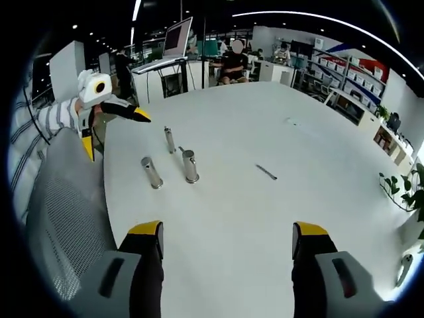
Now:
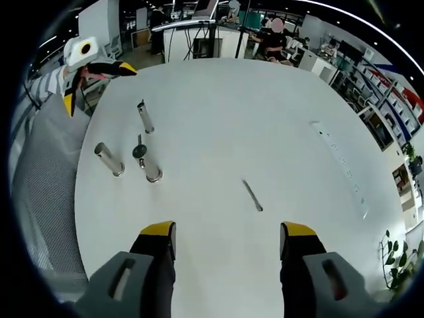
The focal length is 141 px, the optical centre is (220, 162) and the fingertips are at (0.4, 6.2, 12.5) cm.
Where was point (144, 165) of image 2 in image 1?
[192, 164]
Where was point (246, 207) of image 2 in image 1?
[266, 180]
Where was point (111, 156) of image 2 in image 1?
[154, 169]
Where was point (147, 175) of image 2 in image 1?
[188, 178]
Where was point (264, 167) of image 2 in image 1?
[266, 154]
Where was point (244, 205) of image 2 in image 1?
[264, 179]
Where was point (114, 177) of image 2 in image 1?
[154, 189]
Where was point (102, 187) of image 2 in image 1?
[144, 201]
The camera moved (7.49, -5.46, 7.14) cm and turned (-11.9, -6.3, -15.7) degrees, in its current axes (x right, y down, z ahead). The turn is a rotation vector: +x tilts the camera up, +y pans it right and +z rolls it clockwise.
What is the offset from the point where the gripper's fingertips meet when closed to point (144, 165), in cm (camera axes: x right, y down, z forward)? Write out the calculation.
Match in image 1: (192, 164)
Lens distortion: too large to triangulate
Depth by eye ≈ 14.0 cm
Right of the camera ≈ -8.5 cm
Down from the camera ≈ 0.4 cm
From the fingertips = (right, down, depth) - fingertips = (-8.5, 0.4, 14.0) - (0.4, 6.2, 12.5) = (-8.9, -5.8, 1.5) cm
If I closed now, would that point be between the fingertips? no
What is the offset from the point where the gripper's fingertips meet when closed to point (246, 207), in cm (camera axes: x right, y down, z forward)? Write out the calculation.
Match in image 1: (266, 180)
Lens distortion: small
With the camera's turn undone = (266, 180) rotated by (11.9, 6.3, 15.7) degrees = (280, 165)
Parallax in y = 165 - 207 = -42 px
Pixels from centre = 165 - 162 = 3 px
Depth = (focal length × move down - pixels from centre × move ahead) / parallax = (141 × (-5.46) - 3 × 7.14) / (-42) = (-769.86 - 21.42) / (-42) = -791.28 / (-42) = 18.8 cm
Right of the camera ≈ 3.6 cm
Down from the camera ≈ 6.3 cm
From the fingertips = (right, down, depth) - fingertips = (3.6, 6.3, 18.8) - (0.4, 6.2, 12.5) = (3.2, 0.1, 6.3) cm
If I closed now, would that point be between the fingertips? no
